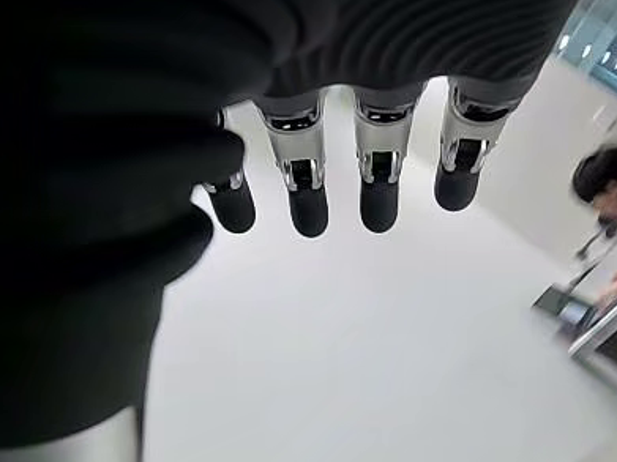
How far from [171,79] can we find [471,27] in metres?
0.044

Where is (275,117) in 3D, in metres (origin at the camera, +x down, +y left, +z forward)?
(-0.026, 0.008, 0.124)

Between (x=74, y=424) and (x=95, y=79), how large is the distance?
0.129 feet

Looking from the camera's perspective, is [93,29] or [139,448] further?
[139,448]

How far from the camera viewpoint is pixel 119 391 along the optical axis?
0.204 ft

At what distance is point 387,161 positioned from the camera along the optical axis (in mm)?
152

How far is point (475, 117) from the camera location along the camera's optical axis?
0.126 meters

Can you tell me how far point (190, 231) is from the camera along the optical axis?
0.207ft

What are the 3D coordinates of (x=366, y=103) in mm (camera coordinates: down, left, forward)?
(-29, -14, 120)

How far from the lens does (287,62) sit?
0.081 m

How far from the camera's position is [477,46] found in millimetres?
78

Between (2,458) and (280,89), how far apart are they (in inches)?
2.68

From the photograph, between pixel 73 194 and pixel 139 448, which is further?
pixel 139 448

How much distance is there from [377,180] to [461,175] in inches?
1.04

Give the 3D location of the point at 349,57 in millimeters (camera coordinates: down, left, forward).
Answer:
(-26, -6, 81)

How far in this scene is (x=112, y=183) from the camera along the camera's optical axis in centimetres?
5.4

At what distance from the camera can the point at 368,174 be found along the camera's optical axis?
0.159 m

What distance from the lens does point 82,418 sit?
6.0cm

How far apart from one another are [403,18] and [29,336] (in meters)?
0.061

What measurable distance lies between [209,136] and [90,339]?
2.7 cm
